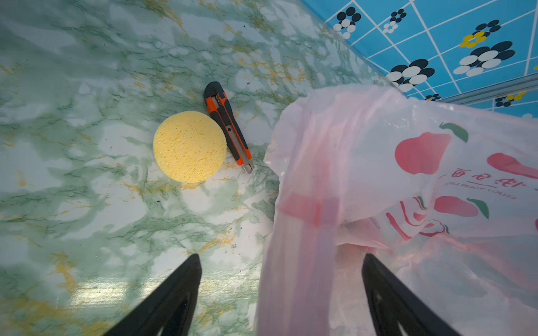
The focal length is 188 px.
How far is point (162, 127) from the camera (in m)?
0.263
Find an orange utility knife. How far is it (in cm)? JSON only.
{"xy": [228, 124], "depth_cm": 33.8}
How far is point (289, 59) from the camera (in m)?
0.444
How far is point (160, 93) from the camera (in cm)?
29.6
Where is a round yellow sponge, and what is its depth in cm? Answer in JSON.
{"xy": [190, 146], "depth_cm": 28.0}
